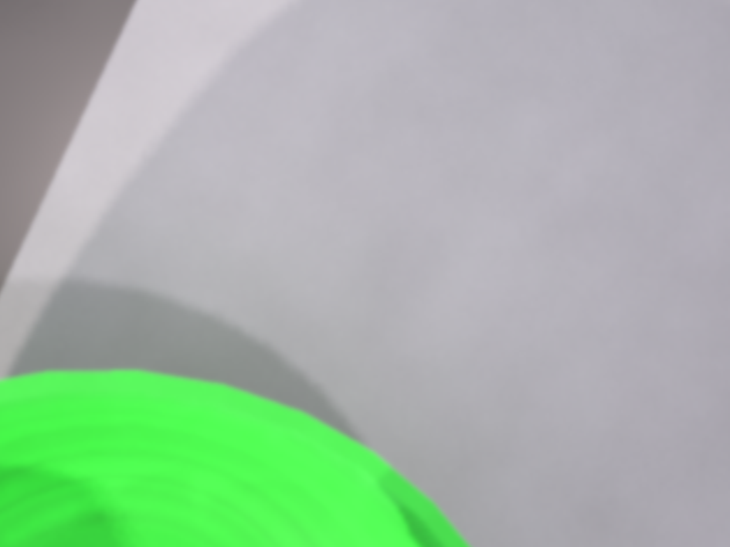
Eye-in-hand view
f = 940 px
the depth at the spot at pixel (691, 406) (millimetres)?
200 mm
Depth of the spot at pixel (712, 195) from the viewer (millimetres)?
193 mm
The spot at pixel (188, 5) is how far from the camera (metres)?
0.168 m
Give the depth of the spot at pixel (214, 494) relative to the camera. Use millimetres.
178 mm
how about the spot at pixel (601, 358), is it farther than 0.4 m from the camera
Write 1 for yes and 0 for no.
0
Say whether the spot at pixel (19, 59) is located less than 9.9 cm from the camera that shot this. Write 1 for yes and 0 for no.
0
